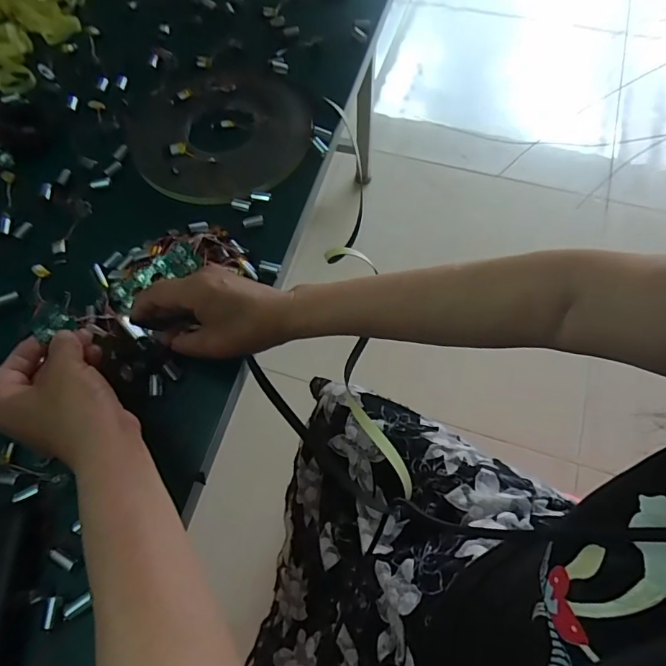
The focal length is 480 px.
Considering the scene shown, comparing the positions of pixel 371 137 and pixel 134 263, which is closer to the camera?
pixel 134 263

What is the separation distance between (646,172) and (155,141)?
140.8 cm

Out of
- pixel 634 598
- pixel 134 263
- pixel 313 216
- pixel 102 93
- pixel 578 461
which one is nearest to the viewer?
pixel 634 598

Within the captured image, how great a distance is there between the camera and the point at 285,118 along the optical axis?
0.513 metres

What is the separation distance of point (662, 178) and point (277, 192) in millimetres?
1331

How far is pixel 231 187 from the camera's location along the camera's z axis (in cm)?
47.3

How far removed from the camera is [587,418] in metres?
1.017

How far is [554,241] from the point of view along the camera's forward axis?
1449 millimetres

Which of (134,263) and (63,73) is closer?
(134,263)

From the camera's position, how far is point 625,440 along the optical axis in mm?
1009

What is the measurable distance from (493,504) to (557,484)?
68.9cm

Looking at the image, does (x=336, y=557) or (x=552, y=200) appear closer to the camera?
(x=336, y=557)

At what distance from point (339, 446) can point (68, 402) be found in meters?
0.391

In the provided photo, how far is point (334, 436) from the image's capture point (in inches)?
24.84

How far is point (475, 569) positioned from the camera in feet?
1.285

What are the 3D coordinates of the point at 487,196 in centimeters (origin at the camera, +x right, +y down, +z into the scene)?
(45.3, -40.0, 139.4)

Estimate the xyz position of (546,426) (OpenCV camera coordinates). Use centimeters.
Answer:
(47.0, 20.6, 104.4)

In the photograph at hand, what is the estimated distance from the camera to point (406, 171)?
1.401 meters

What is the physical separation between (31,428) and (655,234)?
163.0 centimetres

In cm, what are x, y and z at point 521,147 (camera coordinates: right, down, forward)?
(54.2, -53.2, 136.4)

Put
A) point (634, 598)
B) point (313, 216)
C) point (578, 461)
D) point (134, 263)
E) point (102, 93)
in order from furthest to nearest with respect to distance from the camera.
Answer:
point (313, 216)
point (578, 461)
point (102, 93)
point (134, 263)
point (634, 598)

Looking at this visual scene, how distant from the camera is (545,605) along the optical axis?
237 millimetres

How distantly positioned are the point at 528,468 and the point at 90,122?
1045 mm
